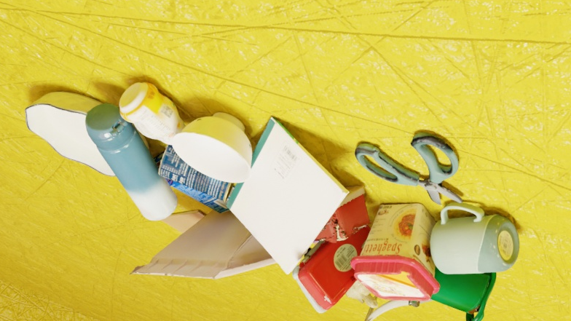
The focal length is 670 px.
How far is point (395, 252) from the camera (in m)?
0.957
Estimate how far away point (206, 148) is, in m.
0.910
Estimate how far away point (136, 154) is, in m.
0.983
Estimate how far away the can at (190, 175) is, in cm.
102.7
